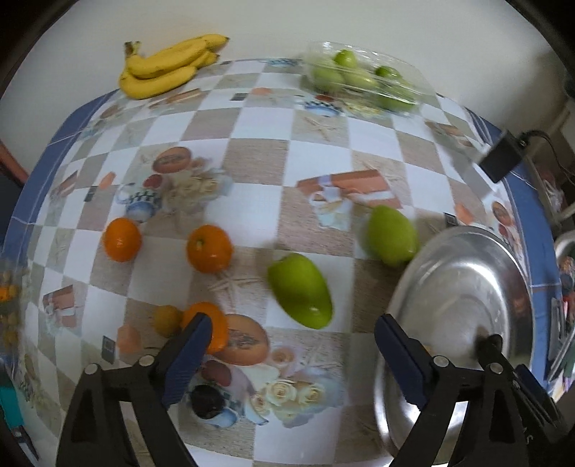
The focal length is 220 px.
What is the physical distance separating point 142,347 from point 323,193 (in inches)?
8.44

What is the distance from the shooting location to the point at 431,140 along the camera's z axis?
23.4 centimetres

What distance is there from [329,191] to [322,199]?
1.2cm

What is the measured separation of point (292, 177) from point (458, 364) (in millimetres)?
245

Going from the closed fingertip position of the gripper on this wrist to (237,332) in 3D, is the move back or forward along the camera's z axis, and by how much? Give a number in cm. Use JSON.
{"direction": "forward", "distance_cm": 2.6}

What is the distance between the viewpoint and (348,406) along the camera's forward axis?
139 mm

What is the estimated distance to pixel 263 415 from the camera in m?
0.135

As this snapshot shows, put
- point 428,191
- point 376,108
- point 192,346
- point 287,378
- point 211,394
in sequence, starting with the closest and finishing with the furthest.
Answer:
point 192,346 < point 211,394 < point 287,378 < point 428,191 < point 376,108

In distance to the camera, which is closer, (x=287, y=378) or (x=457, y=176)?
(x=287, y=378)

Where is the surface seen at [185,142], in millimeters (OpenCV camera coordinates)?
(-124, -130, 214)

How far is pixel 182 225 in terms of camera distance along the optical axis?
0.600 ft

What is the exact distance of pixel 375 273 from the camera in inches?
6.86

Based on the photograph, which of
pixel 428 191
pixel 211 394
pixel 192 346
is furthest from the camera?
pixel 428 191

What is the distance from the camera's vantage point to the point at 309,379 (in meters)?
0.146

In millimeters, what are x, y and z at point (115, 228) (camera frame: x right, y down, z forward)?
(-152, -21, 145)

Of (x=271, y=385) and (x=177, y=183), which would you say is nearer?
(x=271, y=385)

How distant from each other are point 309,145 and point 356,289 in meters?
0.152

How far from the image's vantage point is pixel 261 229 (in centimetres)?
18.3

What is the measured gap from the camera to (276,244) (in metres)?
0.179

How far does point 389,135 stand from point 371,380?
26.7cm

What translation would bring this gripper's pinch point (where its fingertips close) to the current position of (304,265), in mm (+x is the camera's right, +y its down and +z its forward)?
(9, -27, 12)

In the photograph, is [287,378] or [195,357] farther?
[287,378]

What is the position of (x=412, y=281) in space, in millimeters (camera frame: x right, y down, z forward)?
(90, 21, 146)

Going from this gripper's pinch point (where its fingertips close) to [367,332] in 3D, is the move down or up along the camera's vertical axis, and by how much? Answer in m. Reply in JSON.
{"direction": "down", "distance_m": 0.028}

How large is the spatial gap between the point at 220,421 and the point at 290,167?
0.771 feet

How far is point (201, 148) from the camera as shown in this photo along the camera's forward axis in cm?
21.0

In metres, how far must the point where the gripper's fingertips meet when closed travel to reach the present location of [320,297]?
0.021
